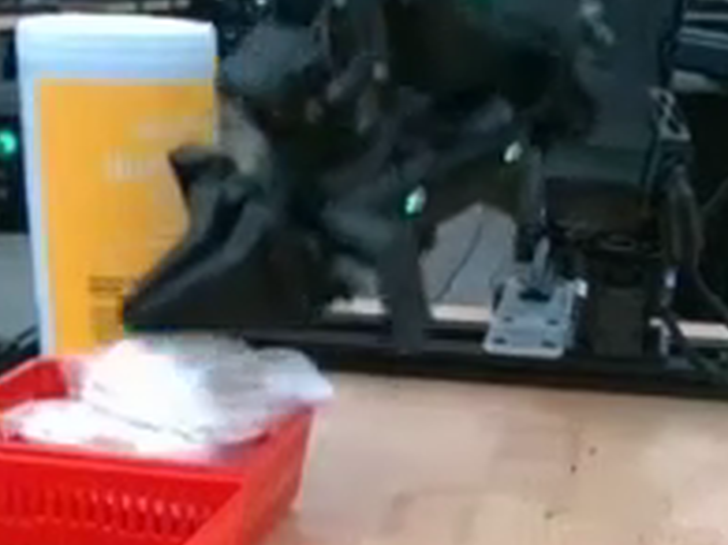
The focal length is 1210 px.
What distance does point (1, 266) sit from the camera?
14.442 ft

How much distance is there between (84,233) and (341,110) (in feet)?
0.73

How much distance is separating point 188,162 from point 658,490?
283 mm

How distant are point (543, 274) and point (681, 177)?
0.19m

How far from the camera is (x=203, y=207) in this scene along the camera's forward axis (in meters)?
0.55

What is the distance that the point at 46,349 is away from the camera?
710 mm

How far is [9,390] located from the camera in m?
0.59

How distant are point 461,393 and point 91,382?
26.1 centimetres

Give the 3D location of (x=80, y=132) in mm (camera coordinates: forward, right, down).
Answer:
(664, -147, -71)

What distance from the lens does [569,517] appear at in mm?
566

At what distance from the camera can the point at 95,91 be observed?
65.9cm

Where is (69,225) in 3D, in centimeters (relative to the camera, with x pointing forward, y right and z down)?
(68.0, -15.8, -2.3)

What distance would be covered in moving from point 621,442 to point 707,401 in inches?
3.88

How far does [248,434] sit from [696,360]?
0.33 meters

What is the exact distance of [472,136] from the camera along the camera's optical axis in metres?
0.55

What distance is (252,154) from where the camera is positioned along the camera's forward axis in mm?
541

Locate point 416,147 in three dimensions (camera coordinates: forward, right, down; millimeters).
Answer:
(541, 24, -53)

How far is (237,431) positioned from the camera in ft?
1.74
